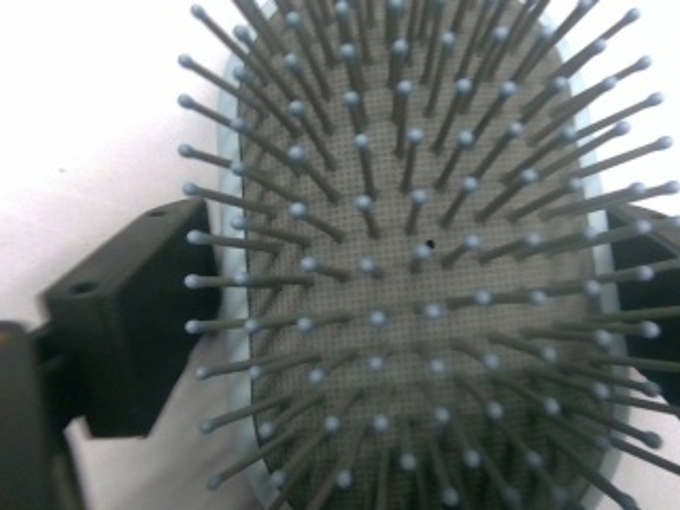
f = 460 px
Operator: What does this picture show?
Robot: A close-up of a paddle-style hairbrush with ball-tipped bristles and a light blue edge sits between black gripper jaws over a whitish surface.
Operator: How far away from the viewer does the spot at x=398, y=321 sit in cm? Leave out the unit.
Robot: 8.1
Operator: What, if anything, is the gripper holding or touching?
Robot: Its jaws are on either side of the hairbrush's head and seem to be gripping it.
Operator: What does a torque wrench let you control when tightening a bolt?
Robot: How much turning force is applied
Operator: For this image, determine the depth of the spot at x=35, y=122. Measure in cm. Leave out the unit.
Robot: 10.7
